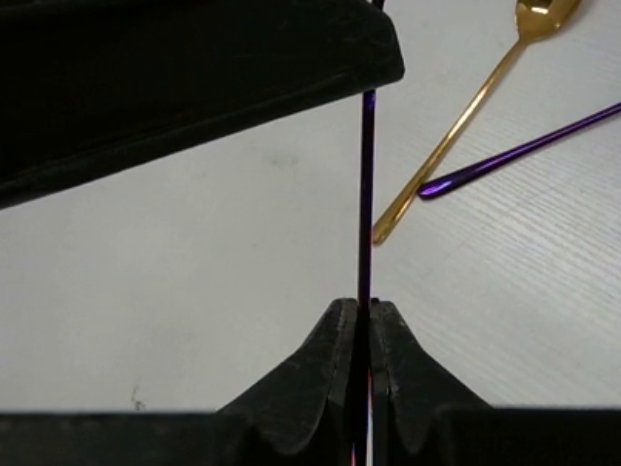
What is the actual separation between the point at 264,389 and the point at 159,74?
0.052 meters

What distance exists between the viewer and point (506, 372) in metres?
0.306

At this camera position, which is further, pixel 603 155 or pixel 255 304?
pixel 255 304

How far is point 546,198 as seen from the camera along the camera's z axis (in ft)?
1.056

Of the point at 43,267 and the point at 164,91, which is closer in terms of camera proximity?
the point at 164,91

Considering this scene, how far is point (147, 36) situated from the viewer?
3.87 inches

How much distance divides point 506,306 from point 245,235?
180mm

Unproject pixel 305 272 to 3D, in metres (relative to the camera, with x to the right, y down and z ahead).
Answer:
(-0.002, 0.024, 0.381)

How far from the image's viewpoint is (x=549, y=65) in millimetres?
343

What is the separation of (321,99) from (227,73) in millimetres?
18

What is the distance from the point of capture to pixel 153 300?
43.4 cm

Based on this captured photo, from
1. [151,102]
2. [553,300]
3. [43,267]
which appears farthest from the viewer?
[43,267]

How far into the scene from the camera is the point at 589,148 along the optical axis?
31.7 centimetres

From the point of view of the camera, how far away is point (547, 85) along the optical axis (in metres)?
0.340

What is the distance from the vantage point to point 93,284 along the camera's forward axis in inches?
18.37

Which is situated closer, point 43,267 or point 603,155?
point 603,155

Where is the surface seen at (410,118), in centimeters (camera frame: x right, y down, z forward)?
(6.3, -7.2, 37.7)

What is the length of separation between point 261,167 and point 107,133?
0.327 meters

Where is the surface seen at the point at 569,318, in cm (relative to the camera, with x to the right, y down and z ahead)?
(13.1, 4.3, 29.8)

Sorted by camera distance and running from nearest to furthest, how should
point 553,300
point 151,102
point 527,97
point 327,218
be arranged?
point 151,102
point 553,300
point 527,97
point 327,218

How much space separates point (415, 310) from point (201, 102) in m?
0.258

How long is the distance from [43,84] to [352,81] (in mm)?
51

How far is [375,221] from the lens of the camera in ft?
1.209
